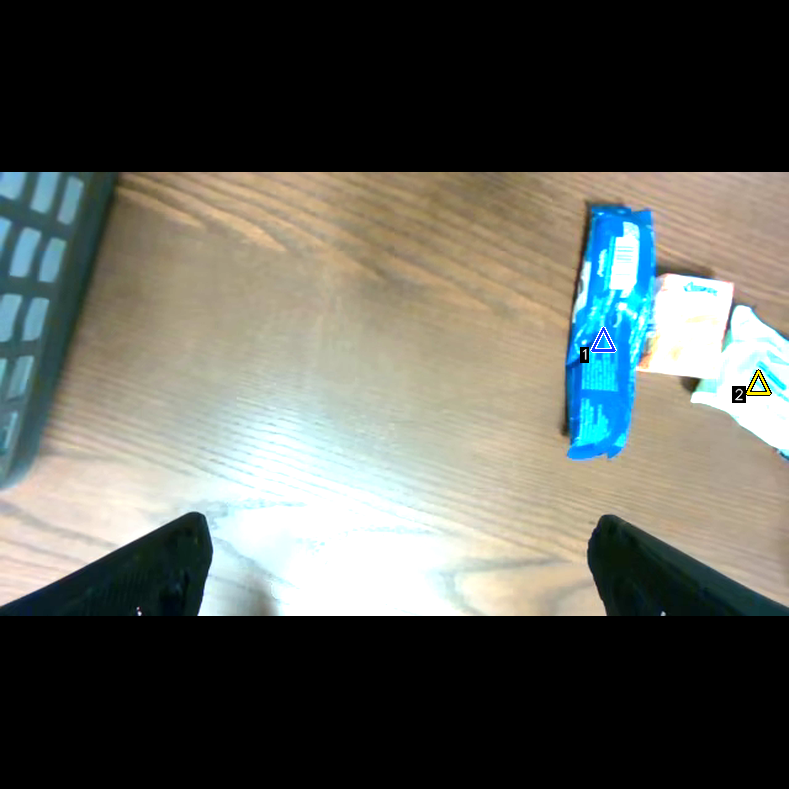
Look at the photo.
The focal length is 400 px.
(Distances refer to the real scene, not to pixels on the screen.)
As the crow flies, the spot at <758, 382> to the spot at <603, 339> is 5.0 inches.
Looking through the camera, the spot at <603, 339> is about 11.9 inches away.
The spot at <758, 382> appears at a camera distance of 12.0 inches.
